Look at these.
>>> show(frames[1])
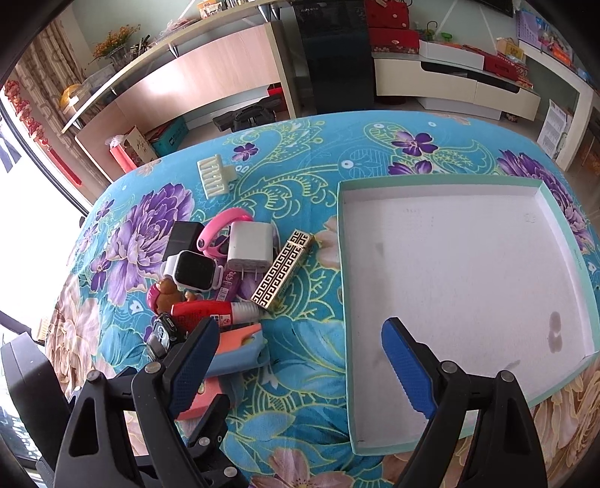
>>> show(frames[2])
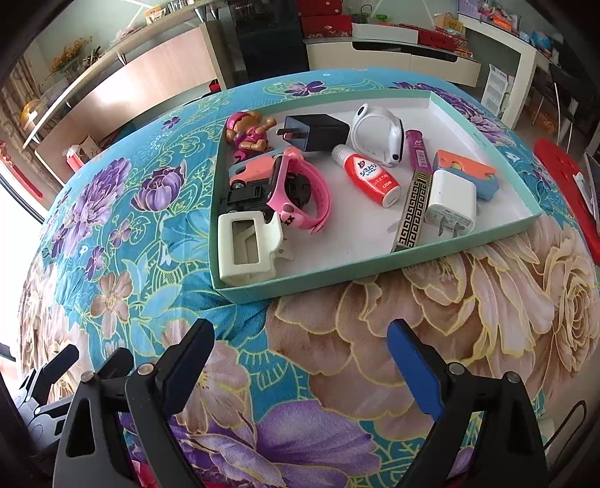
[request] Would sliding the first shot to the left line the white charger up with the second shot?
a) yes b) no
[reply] b
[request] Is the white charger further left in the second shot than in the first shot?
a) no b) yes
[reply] a
